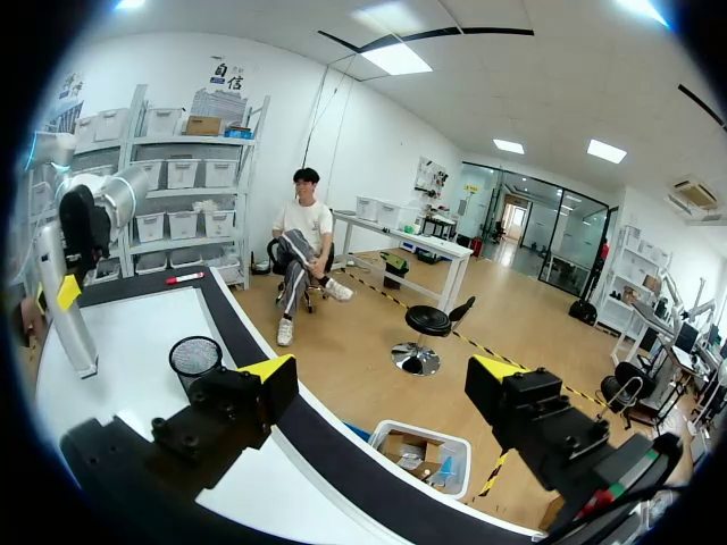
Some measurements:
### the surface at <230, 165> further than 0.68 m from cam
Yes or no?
Yes.

